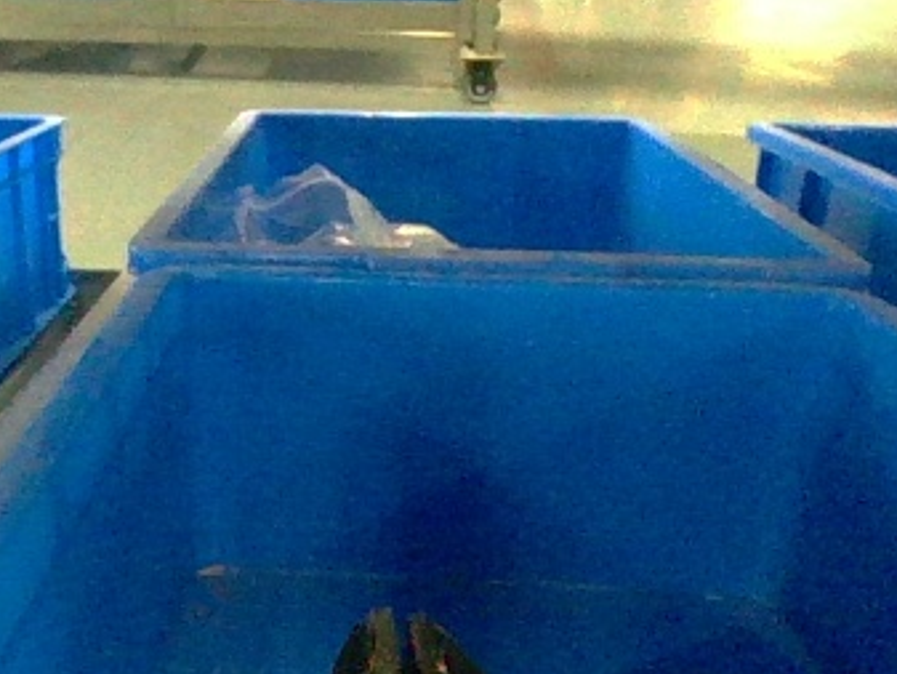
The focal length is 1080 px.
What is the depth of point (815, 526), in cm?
47.5
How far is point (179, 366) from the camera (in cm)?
49.2
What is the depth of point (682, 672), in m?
0.398
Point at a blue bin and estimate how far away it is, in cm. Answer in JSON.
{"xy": [613, 187], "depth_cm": 90.8}
